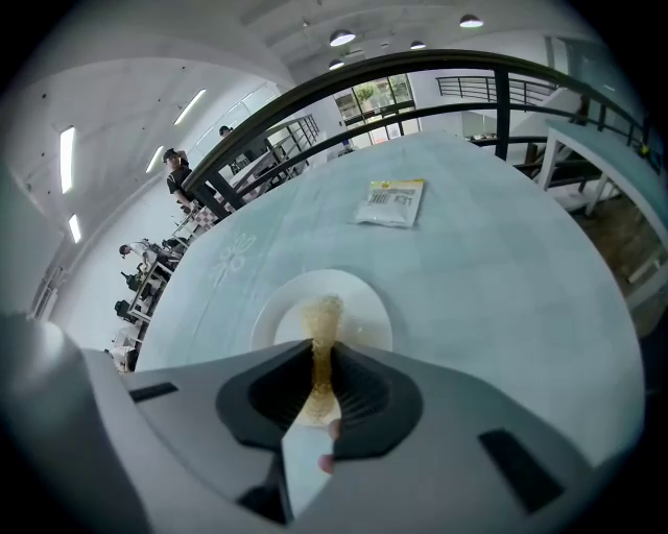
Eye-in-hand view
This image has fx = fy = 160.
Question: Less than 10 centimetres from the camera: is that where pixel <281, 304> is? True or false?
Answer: false

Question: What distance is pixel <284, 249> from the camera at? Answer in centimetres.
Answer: ~25.9 centimetres

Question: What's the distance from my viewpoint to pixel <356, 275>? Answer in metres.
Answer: ~0.169 metres

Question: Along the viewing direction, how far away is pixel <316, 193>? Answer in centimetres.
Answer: ~33.2 centimetres

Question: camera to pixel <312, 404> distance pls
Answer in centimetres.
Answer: ~9.8 centimetres

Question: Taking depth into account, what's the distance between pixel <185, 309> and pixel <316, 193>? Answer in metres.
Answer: ~0.444 metres

